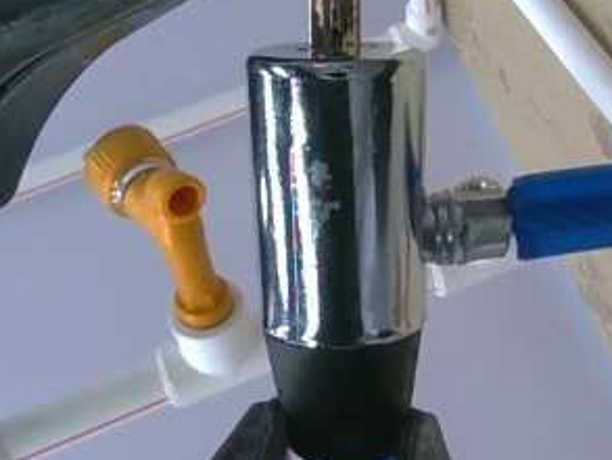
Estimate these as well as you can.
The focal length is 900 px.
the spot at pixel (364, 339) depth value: 12 cm.
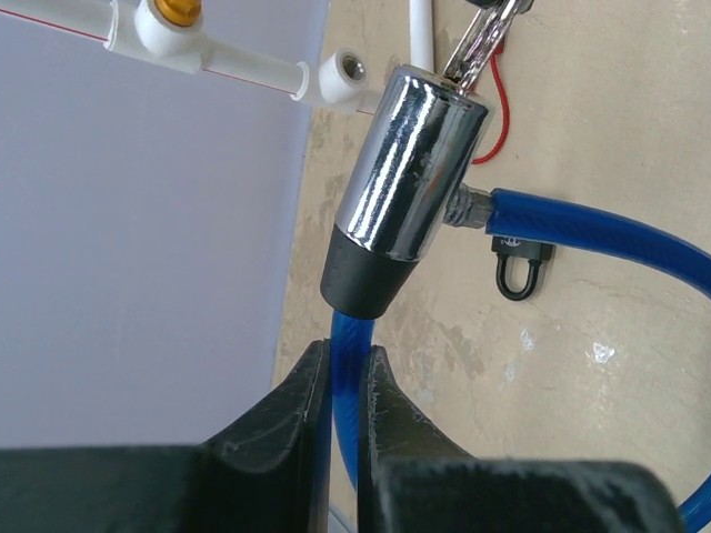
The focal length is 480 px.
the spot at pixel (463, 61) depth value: 10 cm.
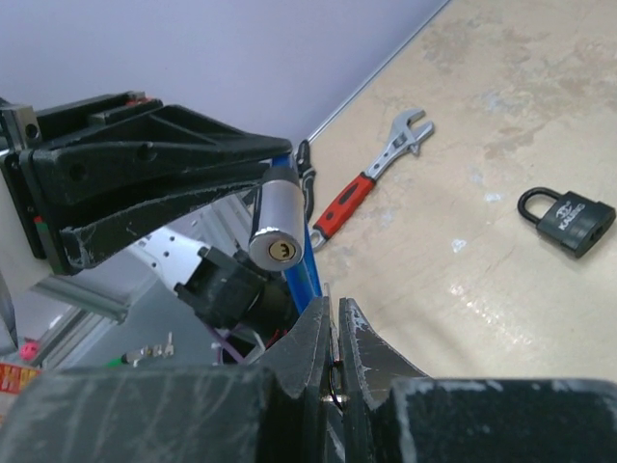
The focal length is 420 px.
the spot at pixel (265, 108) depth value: 72 cm.
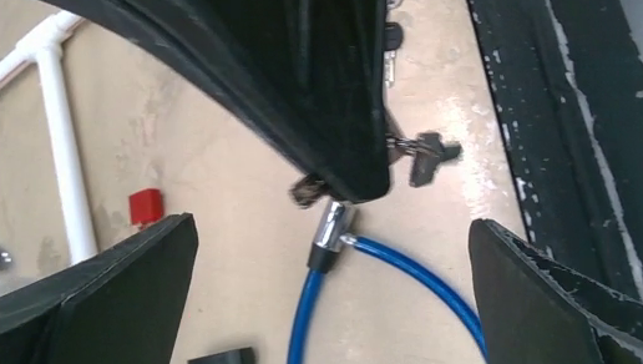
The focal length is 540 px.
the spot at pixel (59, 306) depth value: 9 cm.
